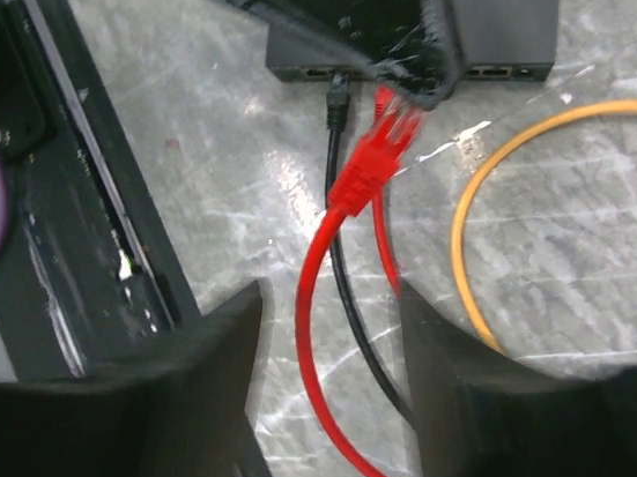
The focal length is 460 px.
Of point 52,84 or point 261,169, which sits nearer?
point 261,169

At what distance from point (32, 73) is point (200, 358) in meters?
0.35

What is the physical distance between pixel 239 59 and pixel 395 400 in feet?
0.77

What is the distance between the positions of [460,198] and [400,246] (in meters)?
0.04

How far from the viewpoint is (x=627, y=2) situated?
9.14 inches

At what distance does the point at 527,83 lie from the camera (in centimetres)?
24.6

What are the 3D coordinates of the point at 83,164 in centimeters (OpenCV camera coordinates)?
(-16.8, -5.3, 33.4)

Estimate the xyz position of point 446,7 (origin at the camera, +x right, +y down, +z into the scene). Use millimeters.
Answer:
(31, -56, 107)

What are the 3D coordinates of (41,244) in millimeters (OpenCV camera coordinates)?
(-200, 4, 339)

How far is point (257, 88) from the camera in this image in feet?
0.97

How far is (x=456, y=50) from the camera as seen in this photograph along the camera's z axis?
0.372ft

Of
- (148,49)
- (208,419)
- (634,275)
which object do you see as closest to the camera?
(208,419)

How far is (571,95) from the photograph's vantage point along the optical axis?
23.9 centimetres

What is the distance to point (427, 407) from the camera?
0.09 meters

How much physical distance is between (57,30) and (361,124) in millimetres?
248

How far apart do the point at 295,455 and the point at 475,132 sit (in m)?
0.22

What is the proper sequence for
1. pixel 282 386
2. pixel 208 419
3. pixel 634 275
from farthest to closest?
pixel 282 386
pixel 634 275
pixel 208 419

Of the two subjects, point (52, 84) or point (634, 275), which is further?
point (52, 84)

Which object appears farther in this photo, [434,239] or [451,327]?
[434,239]

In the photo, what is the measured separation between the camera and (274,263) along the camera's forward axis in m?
0.29

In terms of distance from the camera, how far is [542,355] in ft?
0.79

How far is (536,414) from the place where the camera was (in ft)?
0.14

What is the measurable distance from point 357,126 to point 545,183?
0.11 metres
